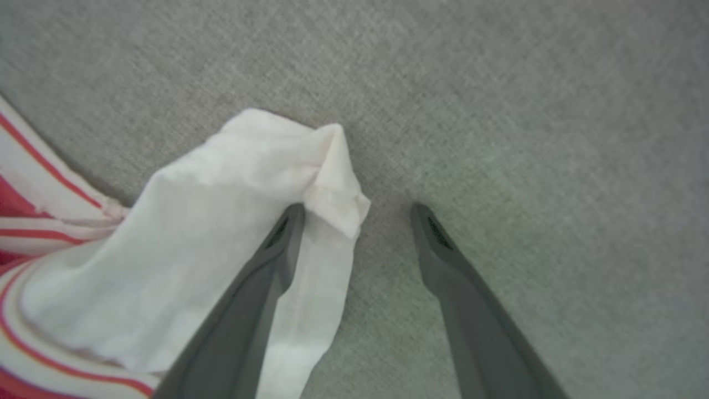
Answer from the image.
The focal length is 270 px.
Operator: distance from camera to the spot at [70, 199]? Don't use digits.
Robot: nine centimetres
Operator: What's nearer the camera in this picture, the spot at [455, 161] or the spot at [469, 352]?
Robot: the spot at [469, 352]
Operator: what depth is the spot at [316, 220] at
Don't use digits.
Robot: nine centimetres
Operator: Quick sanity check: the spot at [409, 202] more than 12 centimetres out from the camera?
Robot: no
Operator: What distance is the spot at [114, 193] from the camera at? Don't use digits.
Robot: nine centimetres
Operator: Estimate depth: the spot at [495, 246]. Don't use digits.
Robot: ten centimetres
